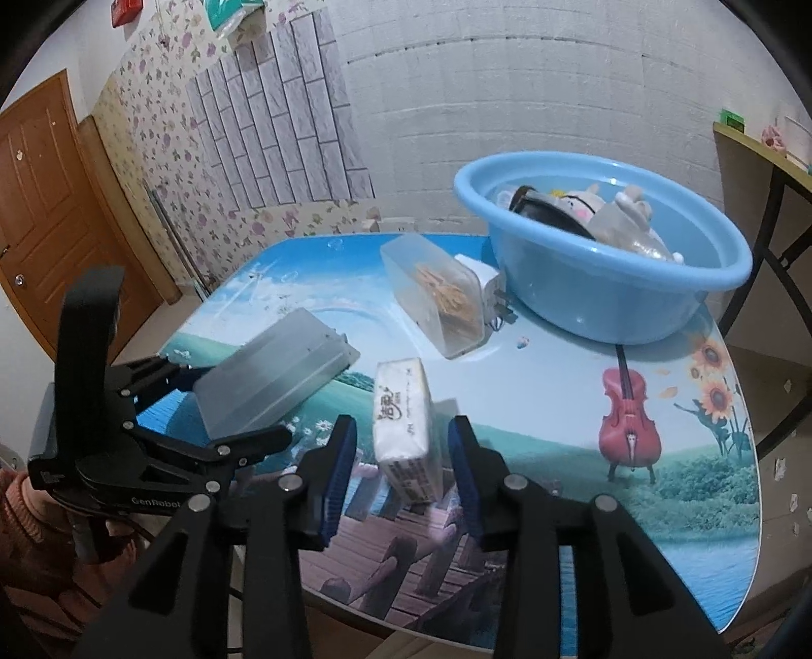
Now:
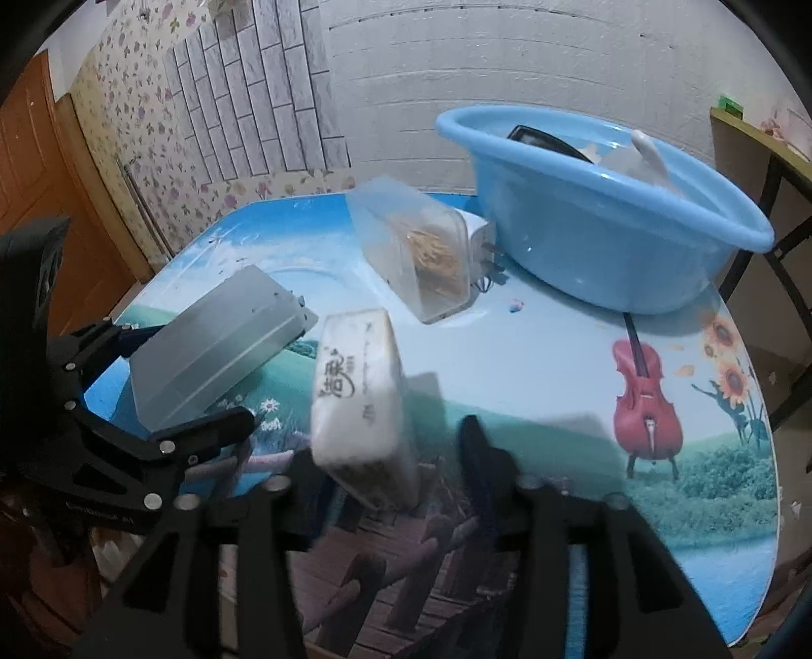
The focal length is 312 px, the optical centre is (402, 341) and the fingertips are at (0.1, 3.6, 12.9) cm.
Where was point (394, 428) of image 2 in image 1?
[427, 440]
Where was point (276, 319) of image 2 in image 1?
[327, 356]
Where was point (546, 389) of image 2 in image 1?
[544, 411]
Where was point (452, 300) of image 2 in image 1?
[470, 339]
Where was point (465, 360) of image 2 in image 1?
[479, 388]
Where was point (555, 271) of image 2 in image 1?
[557, 313]
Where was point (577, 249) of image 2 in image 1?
[571, 297]
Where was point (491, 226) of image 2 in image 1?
[501, 276]
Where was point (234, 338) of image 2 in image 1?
[293, 372]
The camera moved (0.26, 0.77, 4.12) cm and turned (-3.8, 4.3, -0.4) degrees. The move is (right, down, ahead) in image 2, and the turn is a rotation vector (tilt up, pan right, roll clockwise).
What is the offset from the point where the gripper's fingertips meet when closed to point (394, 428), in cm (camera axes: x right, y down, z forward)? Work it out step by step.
Same point in image 1: (427, 440)
Lens distortion: too large to triangulate
Estimated depth: about 7.3 cm
Right of the camera = (x - centre x) * depth / focal length = (394 - 402) * 7.3 / 312 = -0.2 cm
Down from the camera = (y - centre y) * depth / focal length = (428 - 341) * 7.3 / 312 = 2.0 cm
From the fingertips = (right, down, depth) - fingertips = (-0.2, 2.0, 7.3) - (0.1, 3.6, 12.9) = (-0.3, -1.6, -5.6) cm
Between the fingers? no
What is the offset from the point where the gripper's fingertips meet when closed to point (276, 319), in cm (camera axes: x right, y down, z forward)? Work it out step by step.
Same point in image 1: (327, 356)
Lens distortion: too large to triangulate
Estimated depth: about 15.8 cm
Right of the camera: about -6.8 cm
Down from the camera: about -1.2 cm
From the fingertips = (right, down, depth) - fingertips = (-6.8, -1.2, 15.8) - (0.1, 3.6, 12.9) = (-6.9, -4.8, 2.9) cm
Between the fingers? no
